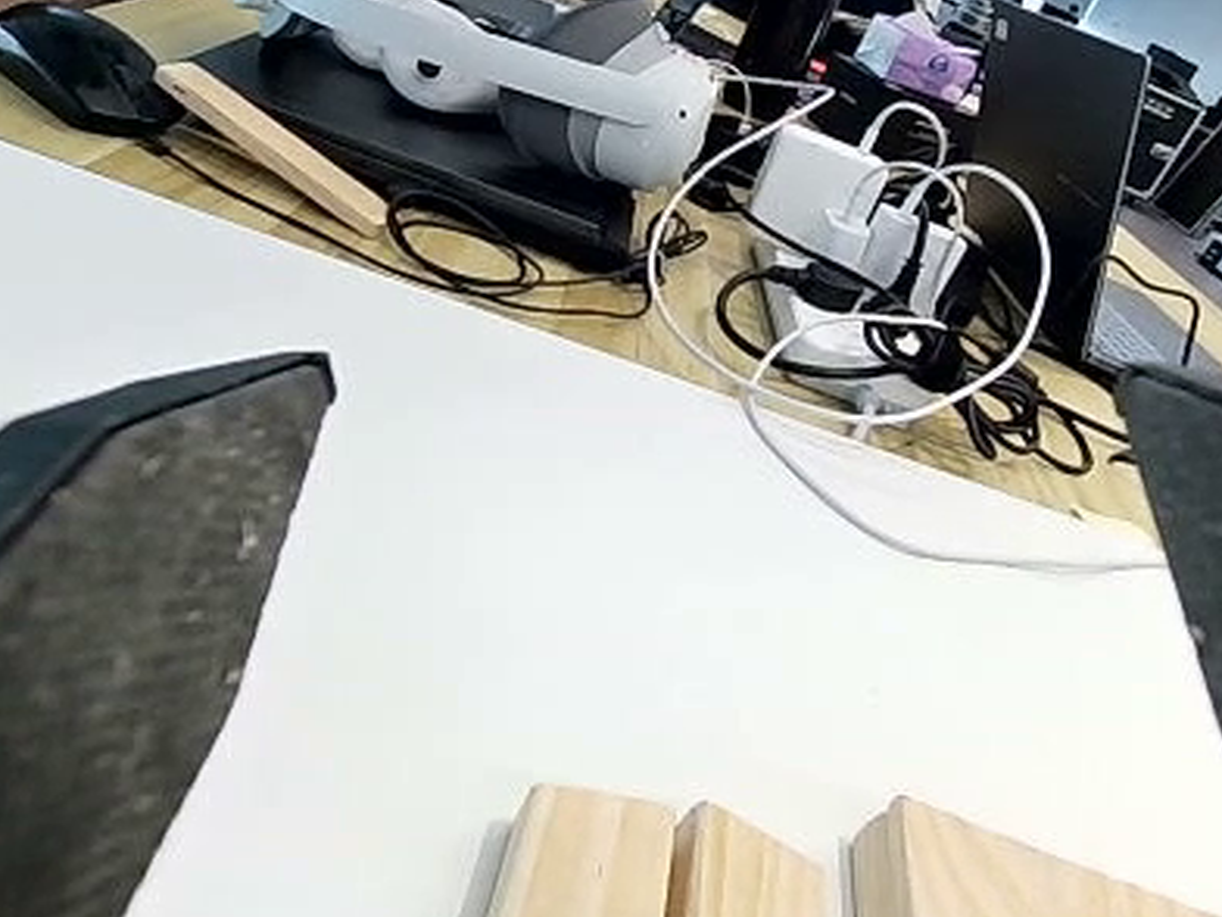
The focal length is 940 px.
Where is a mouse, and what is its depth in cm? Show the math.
Position in the image: (63, 54)
Edge pixels: (6, 11), (163, 129)
Span in the image = sqrt((163 - 6)**2 + (129 - 11)**2) = 196 px
Real span ~ 10.3 cm
Distance from the camera = focal length * real span / span in the image = 940 * 10.3 / 196 = 49.4 cm
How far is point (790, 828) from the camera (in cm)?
27.4
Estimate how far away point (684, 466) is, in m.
0.414
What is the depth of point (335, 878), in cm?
21.5
